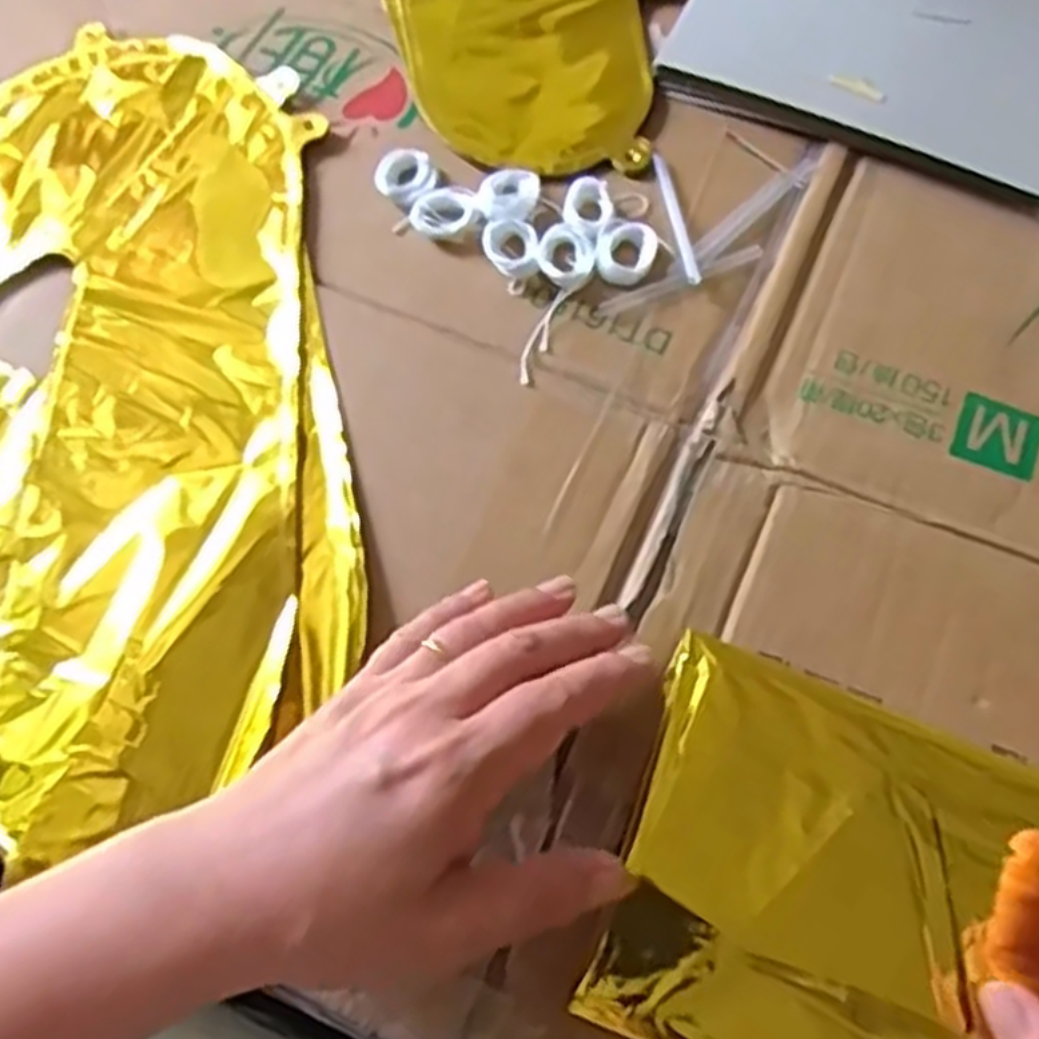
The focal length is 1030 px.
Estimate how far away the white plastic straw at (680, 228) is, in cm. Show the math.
Edges: (654, 153), (694, 286)
Physical size ≈ 6.3 cm
Size in the image = √((694 - 654)² + (286 - 153)²) = 139 px
Distance = focal length × physical size / size in the image = 1030 × 6.3 / 139 = 46.7 cm
